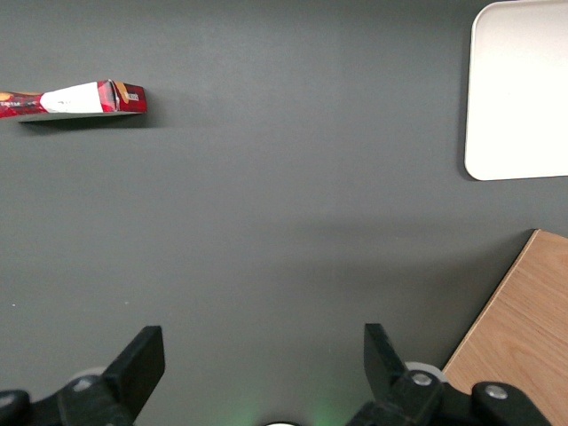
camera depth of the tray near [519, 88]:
21.2 in.
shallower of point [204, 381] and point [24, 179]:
Point [24, 179].
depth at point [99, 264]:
24.4 in.
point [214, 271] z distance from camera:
24.4 in.
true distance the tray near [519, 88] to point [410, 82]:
6.8 in.
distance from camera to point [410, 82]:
21.3 in.
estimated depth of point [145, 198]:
23.2 in.
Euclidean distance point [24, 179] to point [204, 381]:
19.3 in.
